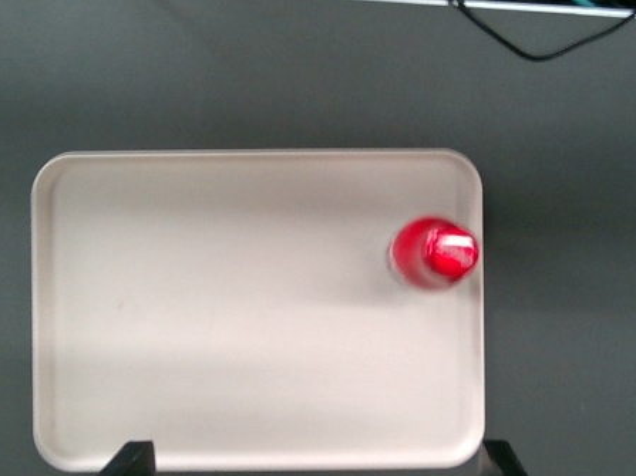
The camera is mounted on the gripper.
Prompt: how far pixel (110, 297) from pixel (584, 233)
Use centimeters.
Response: 39.8 cm

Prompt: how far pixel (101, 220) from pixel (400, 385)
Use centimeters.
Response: 28.3 cm

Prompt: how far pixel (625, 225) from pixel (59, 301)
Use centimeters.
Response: 47.6 cm

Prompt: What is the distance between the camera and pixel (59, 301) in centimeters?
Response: 46.1 cm

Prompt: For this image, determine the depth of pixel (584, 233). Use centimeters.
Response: 44.7 cm

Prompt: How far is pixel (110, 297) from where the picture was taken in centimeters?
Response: 45.9 cm

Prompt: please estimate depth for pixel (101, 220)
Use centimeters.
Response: 46.4 cm

